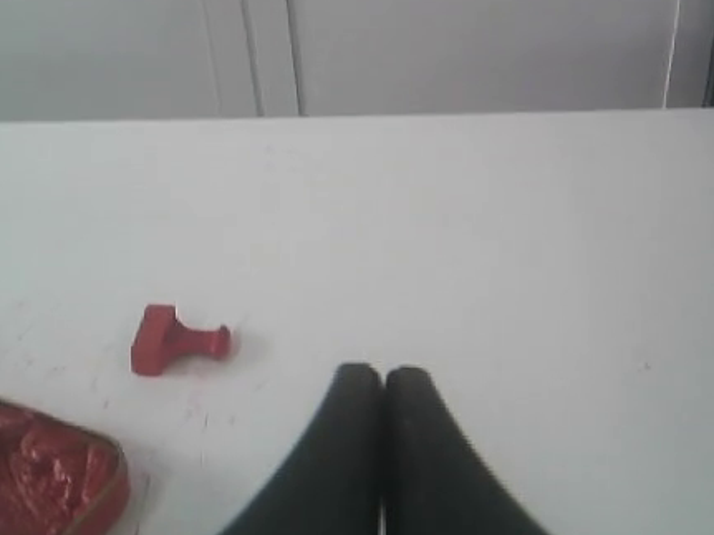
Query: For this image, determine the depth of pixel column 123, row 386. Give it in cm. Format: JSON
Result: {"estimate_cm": 48.8}
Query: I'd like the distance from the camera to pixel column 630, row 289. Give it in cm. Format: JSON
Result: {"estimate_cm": 52.4}
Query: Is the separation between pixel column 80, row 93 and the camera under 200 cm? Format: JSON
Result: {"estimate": true}
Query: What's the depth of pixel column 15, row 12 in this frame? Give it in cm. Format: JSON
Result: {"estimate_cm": 100.0}
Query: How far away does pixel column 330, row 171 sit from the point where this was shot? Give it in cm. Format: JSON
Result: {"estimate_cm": 68.3}
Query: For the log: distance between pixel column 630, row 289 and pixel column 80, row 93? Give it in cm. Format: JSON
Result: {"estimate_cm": 78.6}
